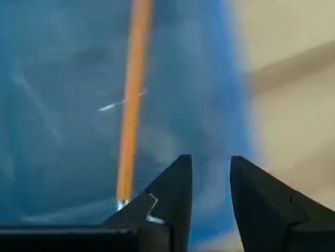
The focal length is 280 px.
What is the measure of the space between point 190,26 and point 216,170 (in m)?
0.098

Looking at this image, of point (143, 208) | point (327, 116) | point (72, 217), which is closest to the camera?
point (143, 208)

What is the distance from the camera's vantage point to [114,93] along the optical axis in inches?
6.97

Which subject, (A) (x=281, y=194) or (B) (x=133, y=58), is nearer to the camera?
(A) (x=281, y=194)

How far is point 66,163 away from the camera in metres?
0.165

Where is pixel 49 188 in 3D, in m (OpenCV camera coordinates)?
(-0.066, 0.035, 0.160)

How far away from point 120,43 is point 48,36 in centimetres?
4.2

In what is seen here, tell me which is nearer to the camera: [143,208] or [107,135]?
[143,208]

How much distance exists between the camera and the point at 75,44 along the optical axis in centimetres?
17.2

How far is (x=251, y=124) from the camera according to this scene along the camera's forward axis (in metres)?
0.185

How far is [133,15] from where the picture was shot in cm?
18.1

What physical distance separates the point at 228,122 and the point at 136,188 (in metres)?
0.073

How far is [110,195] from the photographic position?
0.169 m

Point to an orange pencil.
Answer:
[134, 90]

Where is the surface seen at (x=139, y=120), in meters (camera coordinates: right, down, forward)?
(-0.018, -0.004, 0.177)

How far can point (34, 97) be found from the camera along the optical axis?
6.29 inches

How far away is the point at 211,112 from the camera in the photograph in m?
0.183

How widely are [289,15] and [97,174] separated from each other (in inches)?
7.01
